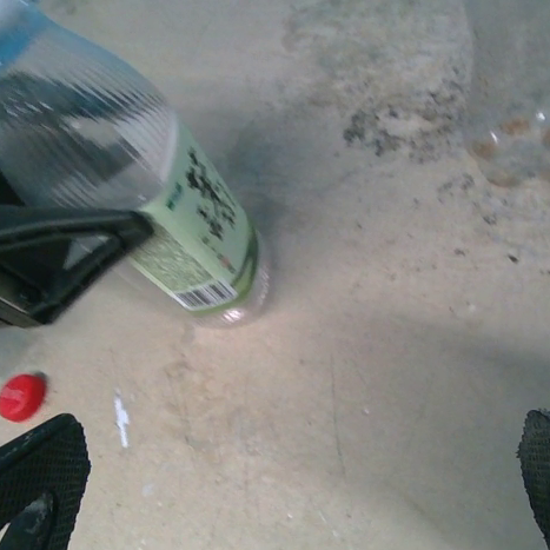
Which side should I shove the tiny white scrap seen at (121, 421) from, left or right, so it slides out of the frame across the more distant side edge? left
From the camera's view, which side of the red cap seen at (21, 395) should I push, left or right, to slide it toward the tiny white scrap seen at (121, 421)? left
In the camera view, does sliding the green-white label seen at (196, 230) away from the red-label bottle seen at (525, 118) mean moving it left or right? left
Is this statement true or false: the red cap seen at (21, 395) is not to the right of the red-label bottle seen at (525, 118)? true
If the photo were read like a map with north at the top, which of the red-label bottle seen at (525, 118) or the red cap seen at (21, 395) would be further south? the red cap
